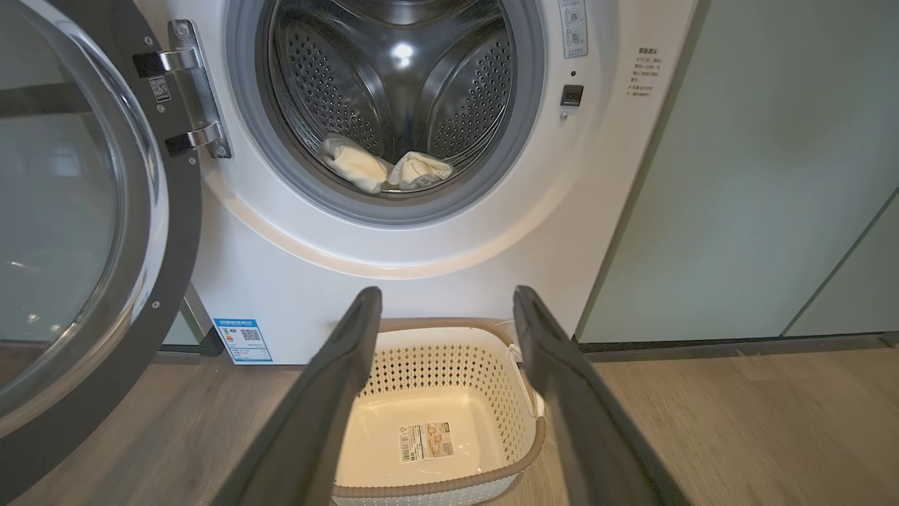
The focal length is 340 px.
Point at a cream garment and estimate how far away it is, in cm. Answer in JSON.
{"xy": [360, 167], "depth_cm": 49.2}
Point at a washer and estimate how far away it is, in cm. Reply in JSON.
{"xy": [520, 218], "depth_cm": 47.3}
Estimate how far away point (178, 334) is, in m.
0.574
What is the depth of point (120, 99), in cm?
22.0
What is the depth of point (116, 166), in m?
0.254
